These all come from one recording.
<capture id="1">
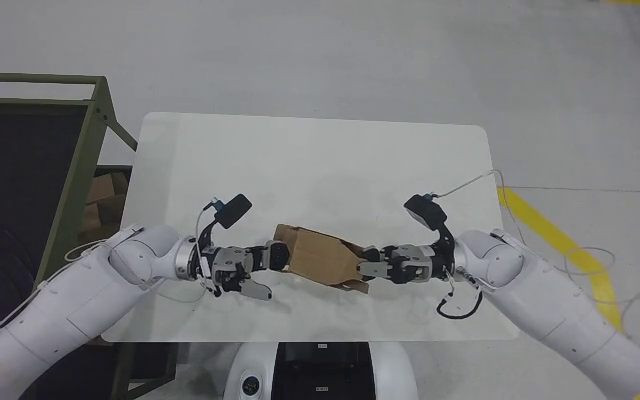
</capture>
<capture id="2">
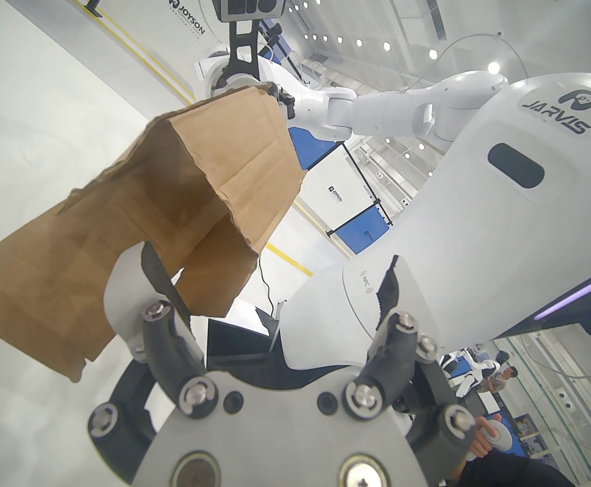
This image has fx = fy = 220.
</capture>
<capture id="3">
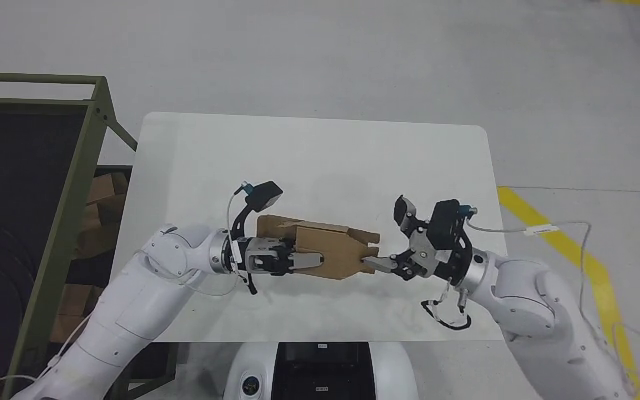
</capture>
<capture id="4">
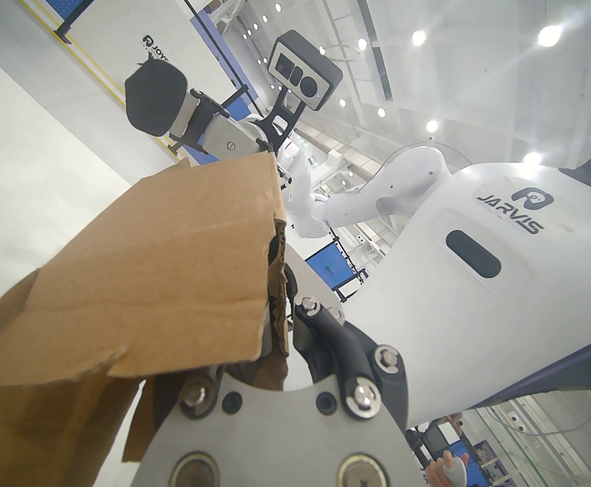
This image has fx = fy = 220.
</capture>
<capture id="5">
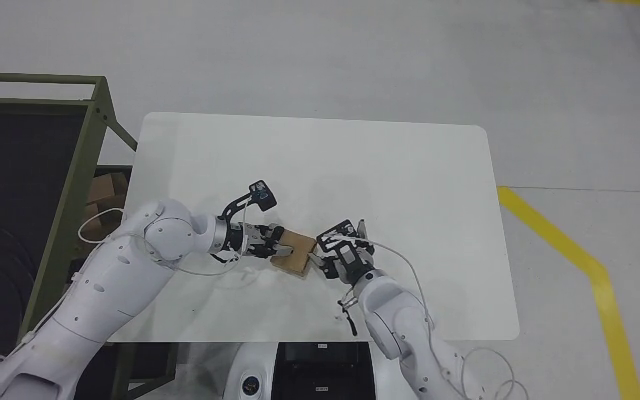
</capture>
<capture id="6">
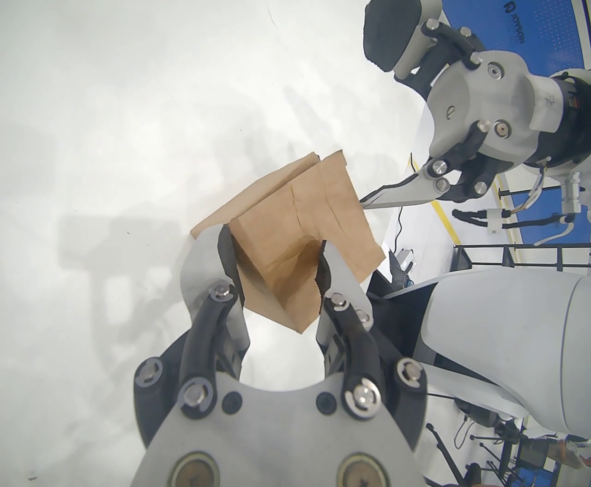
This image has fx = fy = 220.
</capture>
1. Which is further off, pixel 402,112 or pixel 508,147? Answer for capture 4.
pixel 402,112
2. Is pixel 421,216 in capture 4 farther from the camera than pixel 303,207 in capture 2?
Nope.
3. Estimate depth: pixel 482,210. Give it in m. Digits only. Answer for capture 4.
0.23
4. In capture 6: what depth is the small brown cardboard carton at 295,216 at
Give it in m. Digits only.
0.13
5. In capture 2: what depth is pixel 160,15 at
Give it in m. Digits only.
1.89
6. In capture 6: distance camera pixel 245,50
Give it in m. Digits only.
0.20
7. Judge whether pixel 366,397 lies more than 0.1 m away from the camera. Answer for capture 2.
Nope.
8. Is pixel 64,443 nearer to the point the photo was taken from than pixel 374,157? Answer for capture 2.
Yep.
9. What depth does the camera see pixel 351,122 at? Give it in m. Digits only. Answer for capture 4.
6.11
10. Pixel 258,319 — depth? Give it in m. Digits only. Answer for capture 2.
0.84
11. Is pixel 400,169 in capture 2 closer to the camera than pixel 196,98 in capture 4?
Nope.
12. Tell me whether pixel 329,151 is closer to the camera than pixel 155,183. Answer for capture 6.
Nope.
